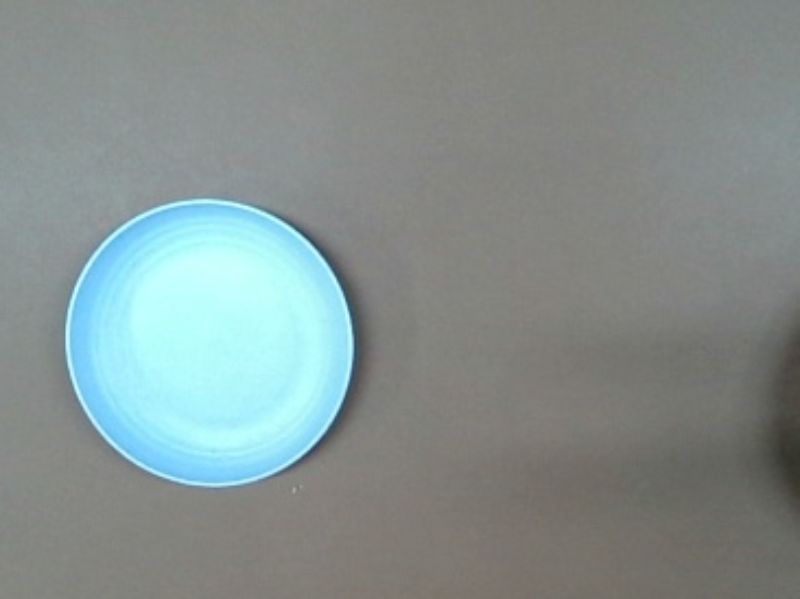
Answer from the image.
Quick check: width of the light blue plate seen at (210, 331)? Measure in cm. Just the number. 19.9
